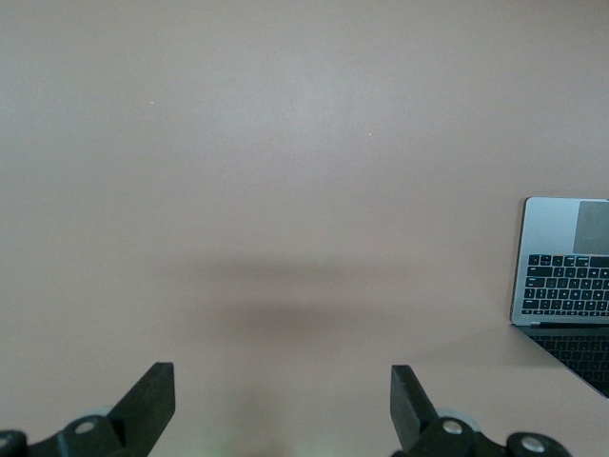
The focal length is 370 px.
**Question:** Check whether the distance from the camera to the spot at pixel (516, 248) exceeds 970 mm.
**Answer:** no

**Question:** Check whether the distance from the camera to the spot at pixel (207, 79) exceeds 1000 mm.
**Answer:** no

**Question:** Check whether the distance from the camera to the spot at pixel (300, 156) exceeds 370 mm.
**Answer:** yes

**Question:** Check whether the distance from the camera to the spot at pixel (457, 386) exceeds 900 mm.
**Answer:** no

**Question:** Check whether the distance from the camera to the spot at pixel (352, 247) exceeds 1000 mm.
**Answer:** no

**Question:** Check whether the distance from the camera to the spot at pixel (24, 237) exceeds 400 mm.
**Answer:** yes

